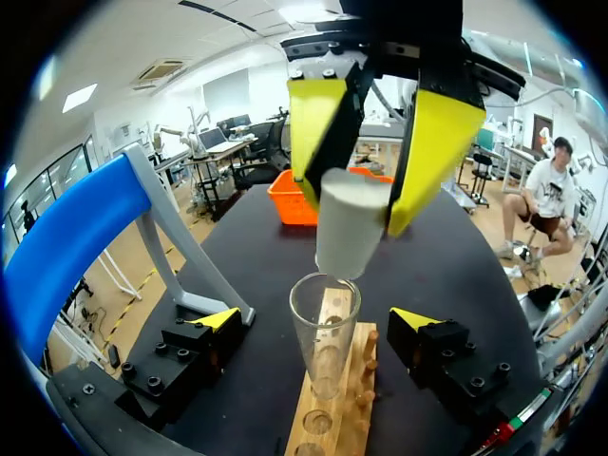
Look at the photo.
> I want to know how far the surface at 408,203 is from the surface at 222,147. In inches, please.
Approximately 86.1in.
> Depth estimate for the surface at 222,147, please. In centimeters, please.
Approximately 179.4cm.
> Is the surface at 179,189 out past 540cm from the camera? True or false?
False.
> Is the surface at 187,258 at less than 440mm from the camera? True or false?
True.
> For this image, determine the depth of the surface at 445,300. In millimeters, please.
Approximately 261mm.
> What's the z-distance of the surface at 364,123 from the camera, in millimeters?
Approximately 2239mm.
